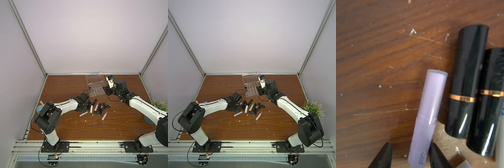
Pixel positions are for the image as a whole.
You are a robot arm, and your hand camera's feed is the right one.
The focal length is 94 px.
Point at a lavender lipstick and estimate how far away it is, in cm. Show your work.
Position in the image: (428, 110)
Endpoints: (416, 116), (436, 121)
Size in pixels = sqrt((436 - 416)^2 + (121 - 116)^2) = 21 px
Actual size ≈ 1.7 cm
Depth = focal length * actual size / size in pixels = 94 * 1.7 / 21 = 7.6 cm
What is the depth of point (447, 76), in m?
0.087
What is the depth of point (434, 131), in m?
0.095
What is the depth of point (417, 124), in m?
0.081
